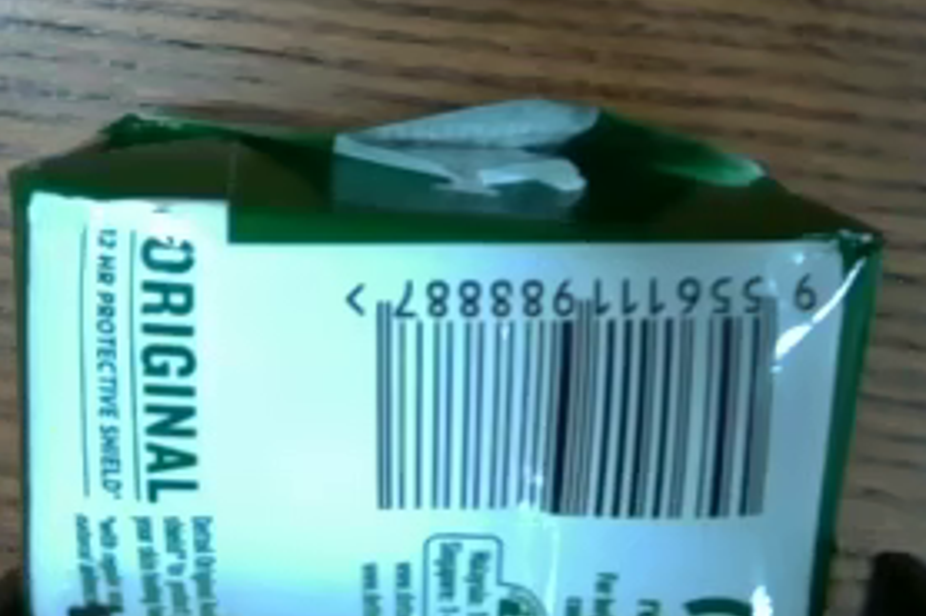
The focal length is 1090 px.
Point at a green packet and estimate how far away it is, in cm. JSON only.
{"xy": [441, 351], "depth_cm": 6.3}
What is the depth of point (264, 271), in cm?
6.3
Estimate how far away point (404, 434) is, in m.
0.064
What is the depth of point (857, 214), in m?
0.096
